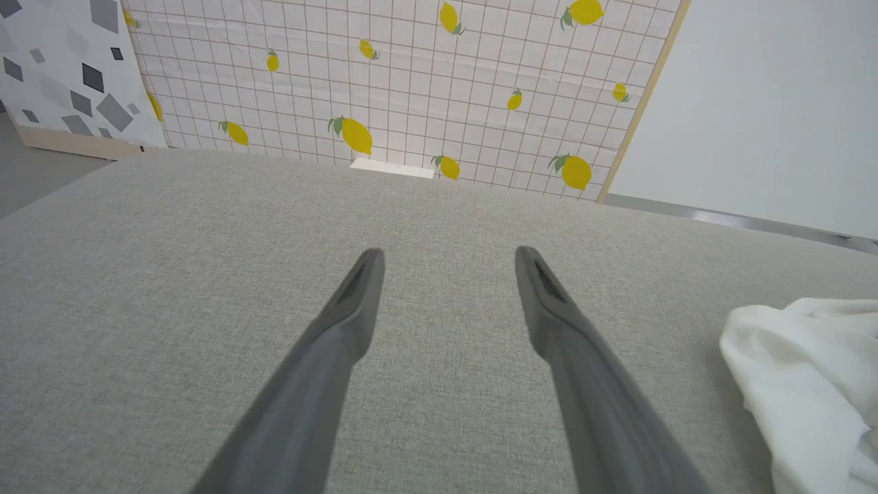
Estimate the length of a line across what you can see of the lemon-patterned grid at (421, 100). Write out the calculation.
Real size ≈ 125.3 cm
Opposite edges: (158, 100), (640, 100)
Size in pixels = 640 - 158 = 482 px
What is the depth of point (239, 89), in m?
0.88
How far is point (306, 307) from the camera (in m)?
0.23
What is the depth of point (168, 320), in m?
0.21
